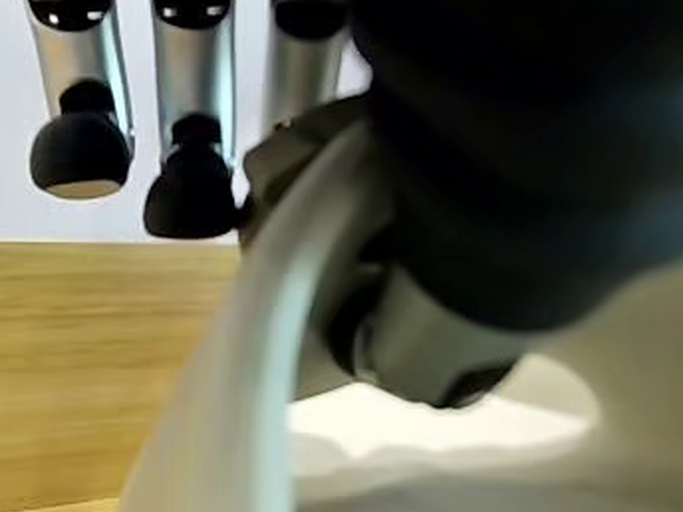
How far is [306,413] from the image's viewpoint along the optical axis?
0.158 metres

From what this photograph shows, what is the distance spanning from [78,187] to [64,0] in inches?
1.46

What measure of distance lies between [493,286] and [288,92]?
0.263 ft

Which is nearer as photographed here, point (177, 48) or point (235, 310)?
point (235, 310)

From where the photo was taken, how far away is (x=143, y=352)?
149mm

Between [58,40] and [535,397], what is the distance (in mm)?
135

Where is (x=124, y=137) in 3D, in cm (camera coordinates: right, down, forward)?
(-4.7, -2.5, 13.0)

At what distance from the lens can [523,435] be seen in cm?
15.3

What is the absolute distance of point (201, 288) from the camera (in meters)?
0.150

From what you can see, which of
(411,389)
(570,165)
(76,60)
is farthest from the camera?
(76,60)

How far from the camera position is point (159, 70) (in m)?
0.144

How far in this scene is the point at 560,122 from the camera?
0.051 metres

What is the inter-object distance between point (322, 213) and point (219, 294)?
94 millimetres

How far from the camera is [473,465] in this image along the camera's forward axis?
151mm

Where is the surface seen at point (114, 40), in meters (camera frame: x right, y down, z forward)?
(-0.053, -0.050, 0.140)

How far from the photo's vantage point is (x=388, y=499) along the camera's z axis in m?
0.142

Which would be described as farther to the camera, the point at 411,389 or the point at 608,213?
the point at 411,389

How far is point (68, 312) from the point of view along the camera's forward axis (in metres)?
0.139

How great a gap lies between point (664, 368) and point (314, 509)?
0.252 feet

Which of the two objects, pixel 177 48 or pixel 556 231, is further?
pixel 177 48

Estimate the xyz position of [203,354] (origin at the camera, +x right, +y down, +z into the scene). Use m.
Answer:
(-0.015, 0.011, 0.065)

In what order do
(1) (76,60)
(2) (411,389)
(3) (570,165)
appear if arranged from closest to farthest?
1. (3) (570,165)
2. (2) (411,389)
3. (1) (76,60)

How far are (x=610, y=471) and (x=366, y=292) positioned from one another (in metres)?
0.102
